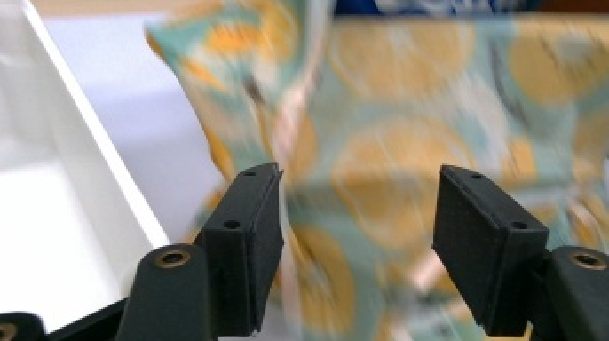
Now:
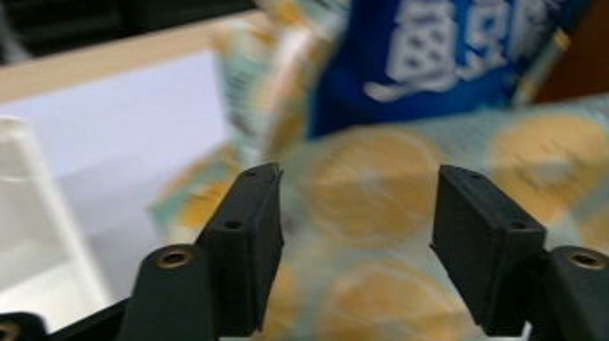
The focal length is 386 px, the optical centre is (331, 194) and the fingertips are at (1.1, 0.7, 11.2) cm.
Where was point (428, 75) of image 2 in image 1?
out of view
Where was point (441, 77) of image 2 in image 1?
[438, 1]
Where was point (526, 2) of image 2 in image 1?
out of view
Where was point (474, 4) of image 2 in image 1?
out of view
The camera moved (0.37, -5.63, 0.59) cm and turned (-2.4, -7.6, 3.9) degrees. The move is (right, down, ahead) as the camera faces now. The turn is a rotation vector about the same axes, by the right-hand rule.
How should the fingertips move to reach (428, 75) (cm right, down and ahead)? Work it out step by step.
Match in image 1: out of view, so can't triangulate
Depth by eye ≈ 15.3 cm
Right of the camera = (x − centre x) × depth / focal length = (428 − 331) × 15.3 / 386 = 3.8 cm
Down from the camera = (y − centre y) × depth / focal length = (75 − 194) × 15.3 / 386 = -4.7 cm
From the fingertips = (right, down, depth) − fingertips = (3.8, -4.7, 15.3) − (1.1, 0.7, 11.2) = (2.7, -5.4, 4.1) cm
If I closed now, would that point be between the fingertips? no
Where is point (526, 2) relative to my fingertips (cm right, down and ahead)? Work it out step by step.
Match in image 1: out of view, so can't triangulate
Depth by eye ≈ 17.3 cm
Right of the camera = (x − centre x) × depth / focal length = (526 − 331) × 17.3 / 386 = 8.7 cm
Down from the camera = (y − centre y) × depth / focal length = (2 − 194) × 17.3 / 386 = -8.6 cm
From the fingertips = (right, down, depth) − fingertips = (8.7, -8.6, 17.3) − (1.1, 0.7, 11.2) = (7.6, -9.3, 6.1) cm
If I closed now, would that point be between the fingertips? no
